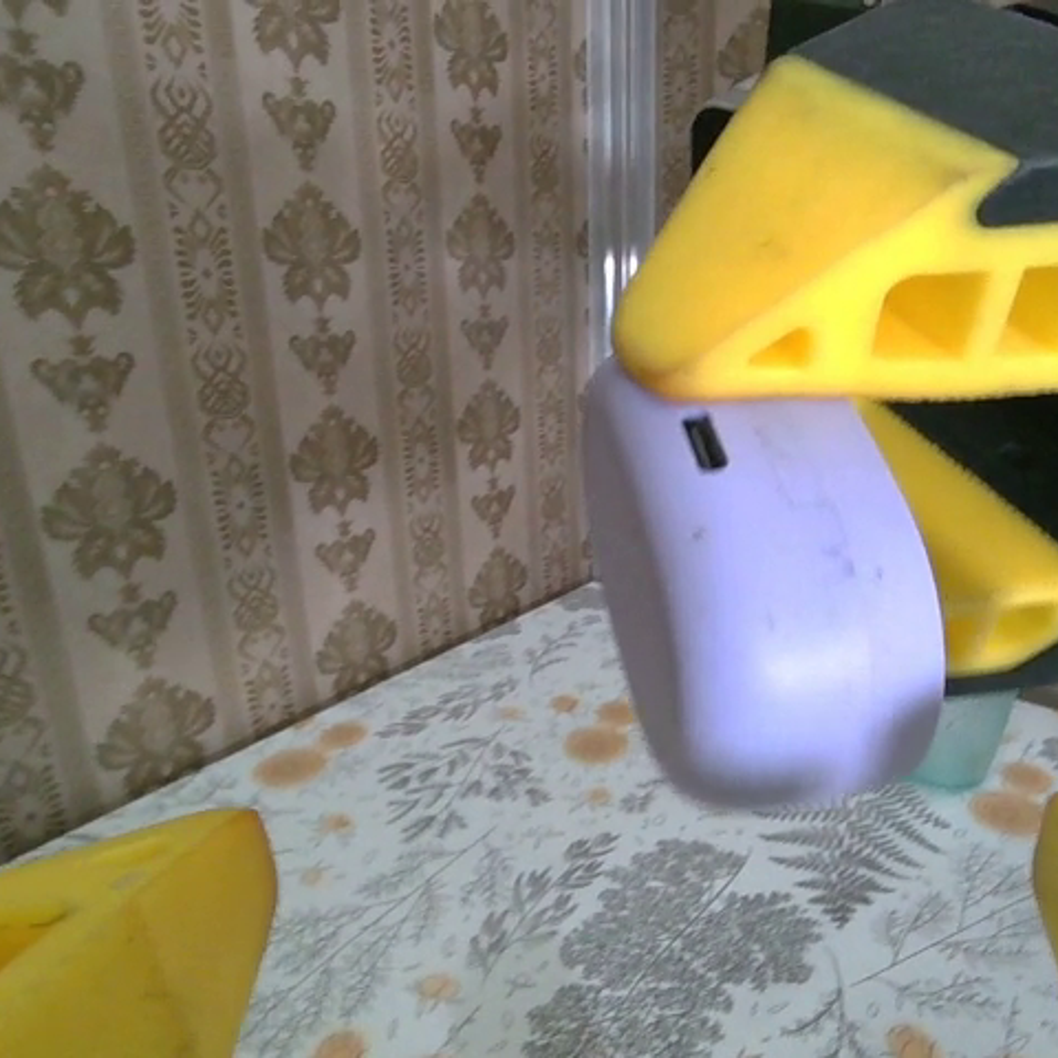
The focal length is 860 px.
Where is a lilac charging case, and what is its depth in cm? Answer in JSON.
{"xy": [761, 596], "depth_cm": 7.7}
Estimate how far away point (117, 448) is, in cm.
45.3
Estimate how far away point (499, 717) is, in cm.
56.4
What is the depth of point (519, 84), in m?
0.632
